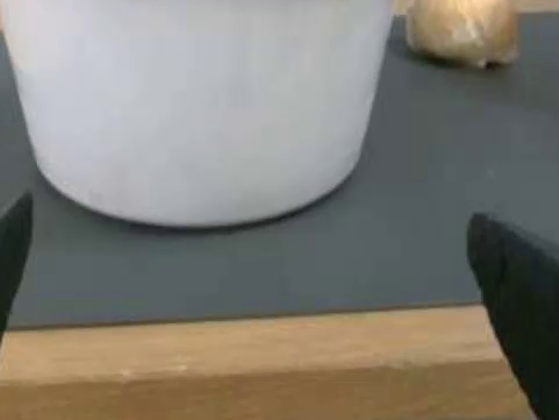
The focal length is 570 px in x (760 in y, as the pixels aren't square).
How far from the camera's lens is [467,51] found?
1.463ft

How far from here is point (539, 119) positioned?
385 millimetres

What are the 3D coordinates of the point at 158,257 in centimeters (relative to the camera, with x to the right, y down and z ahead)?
(-5.3, 1.5, 24.0)

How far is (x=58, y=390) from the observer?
0.622 ft

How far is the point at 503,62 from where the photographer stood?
46.2cm

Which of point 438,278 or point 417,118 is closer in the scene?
point 438,278

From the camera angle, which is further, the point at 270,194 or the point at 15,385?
the point at 270,194

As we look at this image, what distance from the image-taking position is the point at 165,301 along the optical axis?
0.719 ft

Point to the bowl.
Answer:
(199, 61)

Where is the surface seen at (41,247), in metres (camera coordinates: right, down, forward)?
(-0.106, 0.012, 0.240)

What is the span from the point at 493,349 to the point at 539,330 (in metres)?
0.12

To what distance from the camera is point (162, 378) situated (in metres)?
0.20

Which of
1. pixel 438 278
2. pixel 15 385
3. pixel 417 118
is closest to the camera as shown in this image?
pixel 15 385

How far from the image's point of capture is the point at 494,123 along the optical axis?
0.38 meters

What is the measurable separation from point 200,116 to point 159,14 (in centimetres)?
3.6

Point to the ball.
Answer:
[465, 20]

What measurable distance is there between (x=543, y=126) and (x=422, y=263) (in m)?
0.17

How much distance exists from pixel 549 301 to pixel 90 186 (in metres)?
0.20

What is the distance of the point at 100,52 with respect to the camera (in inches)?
8.45
